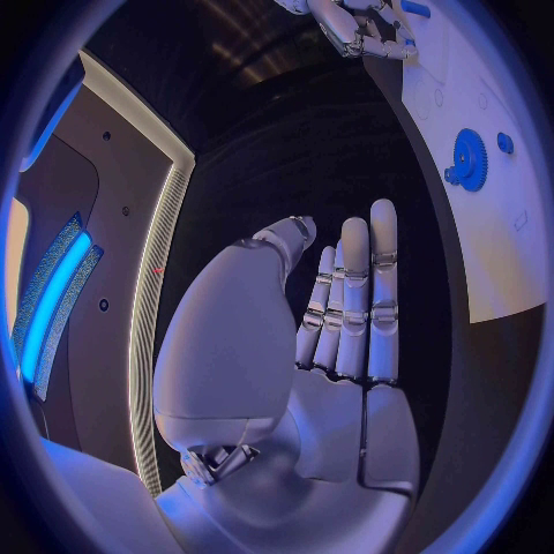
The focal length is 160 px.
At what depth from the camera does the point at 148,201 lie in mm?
1153

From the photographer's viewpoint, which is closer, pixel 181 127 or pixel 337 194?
pixel 337 194

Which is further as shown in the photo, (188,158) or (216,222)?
(188,158)

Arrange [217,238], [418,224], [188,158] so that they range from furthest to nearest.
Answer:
[188,158]
[217,238]
[418,224]

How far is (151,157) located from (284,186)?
150.1cm

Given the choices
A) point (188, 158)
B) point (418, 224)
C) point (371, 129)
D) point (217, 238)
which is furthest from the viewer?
point (188, 158)

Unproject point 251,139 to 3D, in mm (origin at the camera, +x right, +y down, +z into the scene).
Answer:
(-224, -878, 1049)

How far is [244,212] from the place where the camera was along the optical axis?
926 millimetres

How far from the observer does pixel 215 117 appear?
118.1 centimetres

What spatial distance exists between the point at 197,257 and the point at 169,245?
547mm

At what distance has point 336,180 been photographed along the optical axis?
2.282 ft

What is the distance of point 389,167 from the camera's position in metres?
0.587

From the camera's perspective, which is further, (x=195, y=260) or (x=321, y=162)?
(x=195, y=260)

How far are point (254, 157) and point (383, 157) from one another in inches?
32.43

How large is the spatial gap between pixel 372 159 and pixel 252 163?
76.7 centimetres

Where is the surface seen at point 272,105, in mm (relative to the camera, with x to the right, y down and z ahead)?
(-54, -1166, 1024)

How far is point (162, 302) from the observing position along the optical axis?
1.206m

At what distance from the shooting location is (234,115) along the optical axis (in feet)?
3.827

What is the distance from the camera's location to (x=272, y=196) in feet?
2.777

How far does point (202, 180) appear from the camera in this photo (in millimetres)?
1251

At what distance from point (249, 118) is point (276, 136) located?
477mm

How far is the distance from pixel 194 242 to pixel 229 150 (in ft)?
2.304

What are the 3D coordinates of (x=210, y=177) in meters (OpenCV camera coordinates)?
(-0.603, -0.707, 1.196)
